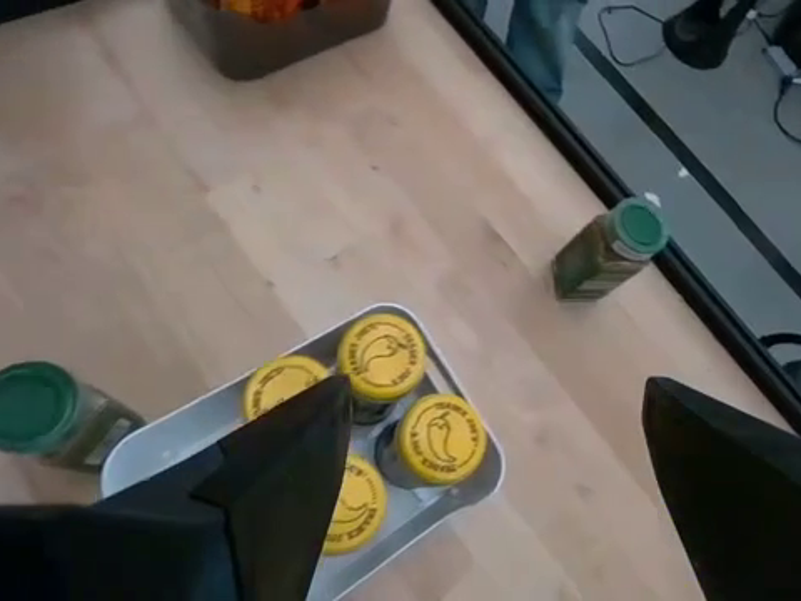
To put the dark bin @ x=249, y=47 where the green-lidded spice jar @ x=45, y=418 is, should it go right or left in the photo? left
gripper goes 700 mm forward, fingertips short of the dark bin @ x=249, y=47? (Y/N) N
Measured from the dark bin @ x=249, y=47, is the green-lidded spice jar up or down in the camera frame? down
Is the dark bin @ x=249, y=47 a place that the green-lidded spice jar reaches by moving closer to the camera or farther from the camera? farther
